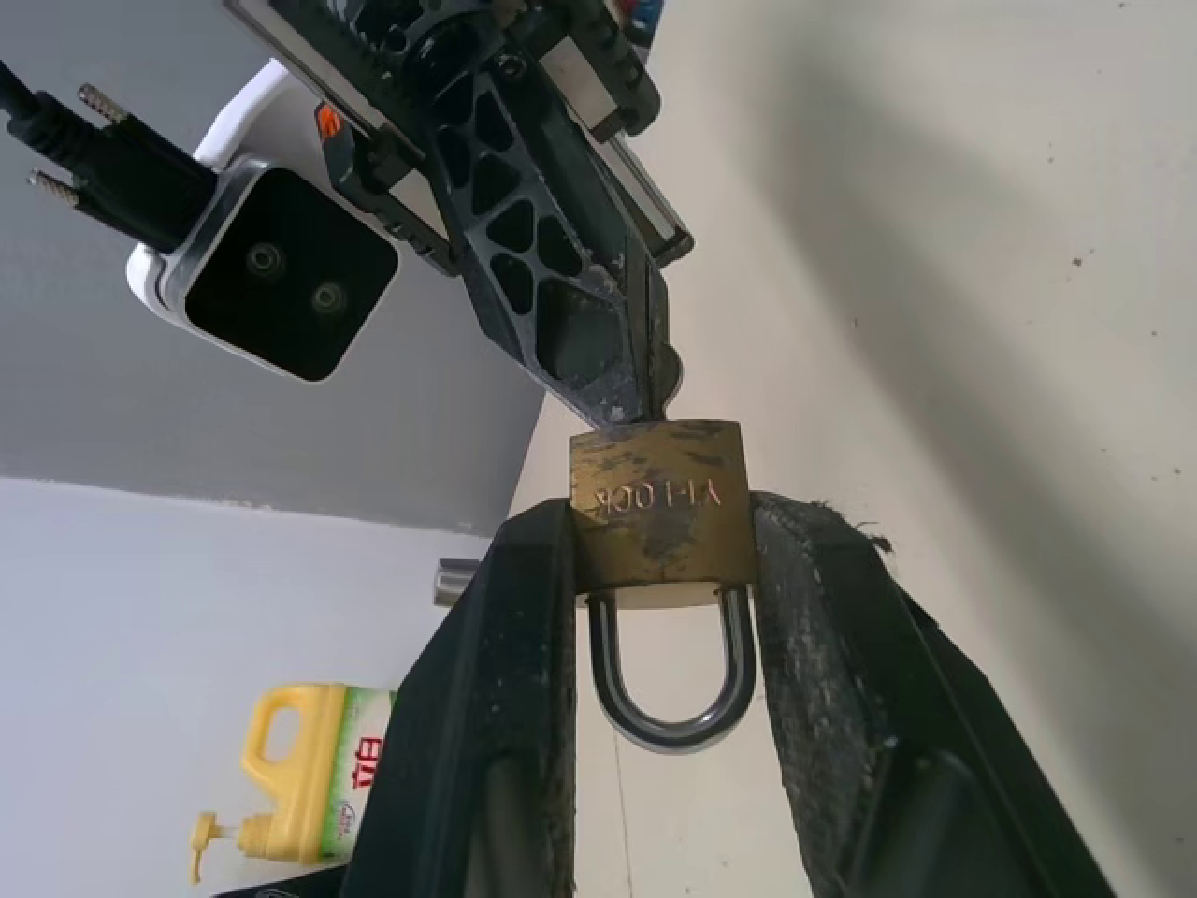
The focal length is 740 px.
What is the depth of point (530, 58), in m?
0.119
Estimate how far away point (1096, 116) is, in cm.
14.8
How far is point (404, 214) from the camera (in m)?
0.148
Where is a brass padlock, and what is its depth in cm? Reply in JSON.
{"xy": [659, 487], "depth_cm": 9.6}
